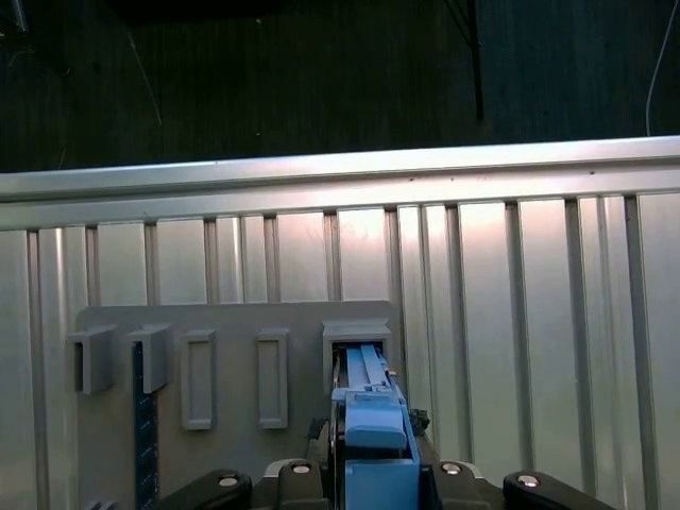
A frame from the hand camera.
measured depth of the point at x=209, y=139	43.4 in
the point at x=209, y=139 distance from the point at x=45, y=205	35.0 in
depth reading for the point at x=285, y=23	43.7 in
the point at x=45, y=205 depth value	10.8 in
